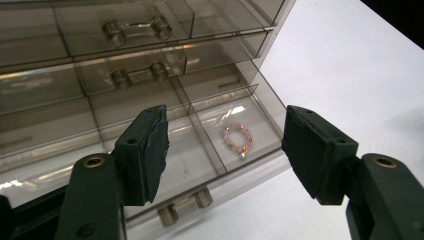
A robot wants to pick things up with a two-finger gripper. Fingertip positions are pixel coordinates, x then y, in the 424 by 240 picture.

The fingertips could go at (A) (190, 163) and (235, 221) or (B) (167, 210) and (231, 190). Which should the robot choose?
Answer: A

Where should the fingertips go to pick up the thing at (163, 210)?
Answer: [[203, 171], [225, 218]]

